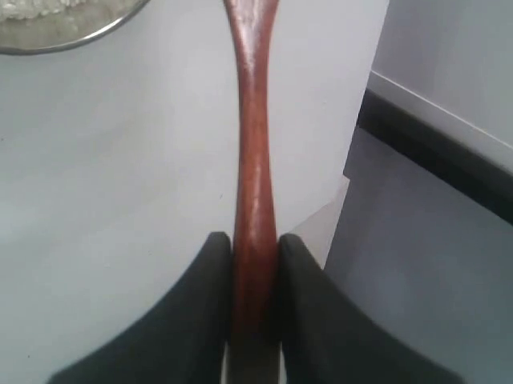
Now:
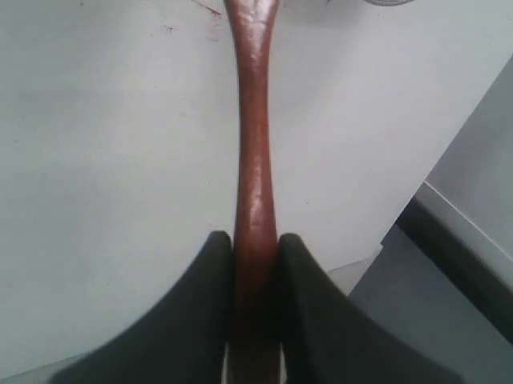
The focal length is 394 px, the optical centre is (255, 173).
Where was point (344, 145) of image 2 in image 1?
[220, 135]
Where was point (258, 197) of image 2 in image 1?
moved
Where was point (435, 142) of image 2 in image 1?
[344, 75]
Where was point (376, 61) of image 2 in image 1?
[202, 39]
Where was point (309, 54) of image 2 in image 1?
[94, 78]
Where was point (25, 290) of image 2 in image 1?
out of view
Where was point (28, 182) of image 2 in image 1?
out of view
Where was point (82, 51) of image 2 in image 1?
out of view
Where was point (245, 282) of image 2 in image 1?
moved
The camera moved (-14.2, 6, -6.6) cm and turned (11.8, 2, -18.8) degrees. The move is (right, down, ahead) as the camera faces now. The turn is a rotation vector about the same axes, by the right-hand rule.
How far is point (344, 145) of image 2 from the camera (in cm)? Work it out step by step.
Same point in image 1: (220, 135)
Lens distortion: small
With the camera's turn undone = (220, 135) rotated by (-11.8, -2, 18.8) degrees = (207, 203)
Disparity in x = 207 - 344 = -137 px
Pixels from centre = 207 - 255 = -48 px
Depth = (focal length * move right - pixels from centre * move ahead) / disparity = (394 * (-14.2) - (-48) * (-6.6)) / (-137) = (-5594.8 - 316.8) / (-137) = -5911.6 / (-137) = 43.2 cm
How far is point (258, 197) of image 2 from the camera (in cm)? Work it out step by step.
Same point in image 1: it moved, so can't triangulate
Depth ≈ 10.7 cm
